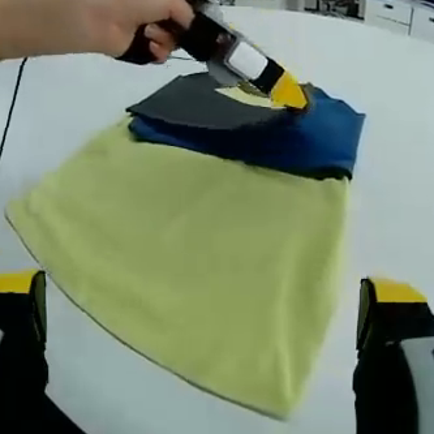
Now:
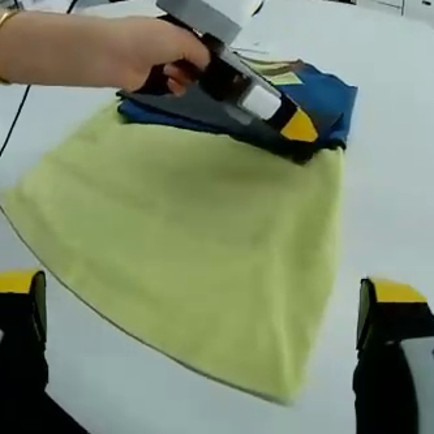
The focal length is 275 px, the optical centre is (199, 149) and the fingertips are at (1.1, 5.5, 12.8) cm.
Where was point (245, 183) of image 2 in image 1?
[254, 205]
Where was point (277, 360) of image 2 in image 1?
[278, 380]
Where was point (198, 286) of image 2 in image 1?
[205, 307]
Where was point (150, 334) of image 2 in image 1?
[157, 353]
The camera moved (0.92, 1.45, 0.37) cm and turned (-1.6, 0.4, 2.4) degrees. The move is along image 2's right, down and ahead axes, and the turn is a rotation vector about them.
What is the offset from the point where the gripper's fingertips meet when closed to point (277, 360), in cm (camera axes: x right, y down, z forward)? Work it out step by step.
Match in image 1: (278, 380)
Lens distortion: too large to triangulate
Depth by eye: about 13.4 cm
Right of the camera: about 5.1 cm
Down from the camera: about 13.7 cm
Offset = (right, down, depth) - fingertips = (5.1, 13.7, 13.4) - (1.1, 5.5, 12.8) = (4.0, 8.2, 0.6) cm
Between the fingers? no
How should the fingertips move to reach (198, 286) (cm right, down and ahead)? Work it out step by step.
Match in image 1: (205, 307)
Lens distortion: too large to triangulate
Depth by eye: about 18.5 cm
Right of the camera: about 0.0 cm
Down from the camera: about 10.1 cm
Offset = (right, down, depth) - fingertips = (0.0, 10.1, 18.5) - (1.1, 5.5, 12.8) = (-1.1, 4.6, 5.7) cm
Between the fingers? no
